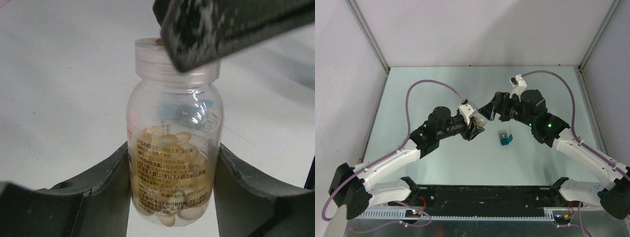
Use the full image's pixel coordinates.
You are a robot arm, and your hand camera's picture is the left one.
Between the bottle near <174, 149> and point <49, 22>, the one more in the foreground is the bottle near <174, 149>.
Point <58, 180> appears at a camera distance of 13.5in.
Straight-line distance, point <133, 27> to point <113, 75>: 4.9in.
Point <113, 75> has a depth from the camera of 16.3in.
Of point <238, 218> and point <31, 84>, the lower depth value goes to point <238, 218>.
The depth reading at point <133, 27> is 18.2in.
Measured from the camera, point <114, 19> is 18.6in away.
